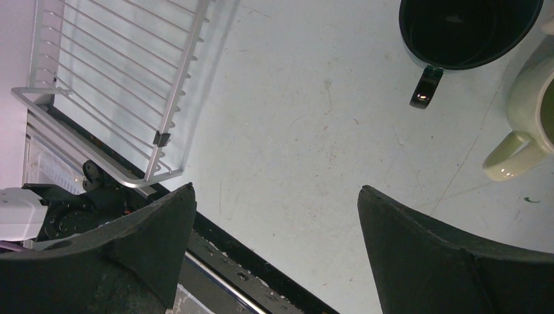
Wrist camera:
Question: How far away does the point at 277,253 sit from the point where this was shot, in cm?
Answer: 41.0 cm

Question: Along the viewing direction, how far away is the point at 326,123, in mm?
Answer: 345 mm

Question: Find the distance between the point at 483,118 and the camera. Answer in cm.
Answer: 27.9 cm

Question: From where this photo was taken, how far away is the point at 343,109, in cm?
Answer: 33.4 cm

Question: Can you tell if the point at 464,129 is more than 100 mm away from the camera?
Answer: yes

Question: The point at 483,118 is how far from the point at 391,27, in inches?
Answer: 5.2 in

